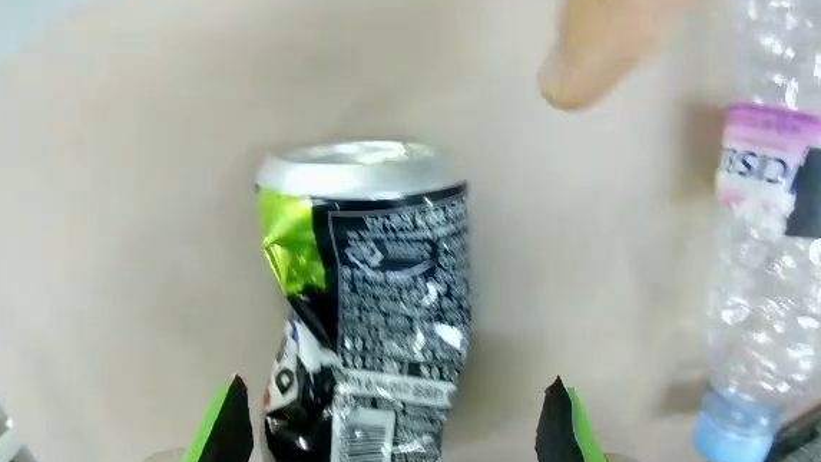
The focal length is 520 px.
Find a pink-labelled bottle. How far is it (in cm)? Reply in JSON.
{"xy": [764, 276], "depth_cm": 12.1}
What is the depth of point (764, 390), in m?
0.128
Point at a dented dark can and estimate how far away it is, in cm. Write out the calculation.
Location: (366, 388)
Edges: (277, 353), (469, 347)
Size in pixels = sqrt((469 - 277)^2 + (353 - 347)^2) = 192 px
Real size ≈ 4.9 cm
Distance = focal length * real size / size in pixels = 520 * 4.9 / 192 = 13.3 cm
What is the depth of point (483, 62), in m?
0.141
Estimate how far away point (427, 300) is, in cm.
11.9
